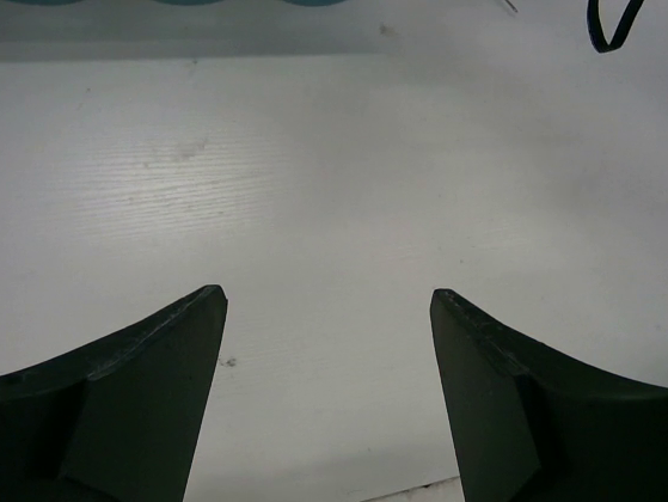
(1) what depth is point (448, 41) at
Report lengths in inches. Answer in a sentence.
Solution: I'd estimate 18.9 inches.
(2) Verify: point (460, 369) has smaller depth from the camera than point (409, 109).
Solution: yes
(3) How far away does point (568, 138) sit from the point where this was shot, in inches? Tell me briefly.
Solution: Somewhere near 19.3 inches.
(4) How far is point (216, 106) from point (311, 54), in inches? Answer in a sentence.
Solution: It comes to 4.2 inches.
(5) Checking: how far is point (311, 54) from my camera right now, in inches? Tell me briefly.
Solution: Somewhere near 17.7 inches.
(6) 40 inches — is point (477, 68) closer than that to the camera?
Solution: yes
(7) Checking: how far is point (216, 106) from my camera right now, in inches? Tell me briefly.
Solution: 16.8 inches, roughly.
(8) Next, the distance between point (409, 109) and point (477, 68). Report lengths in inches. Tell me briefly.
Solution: Around 3.6 inches, point to point.
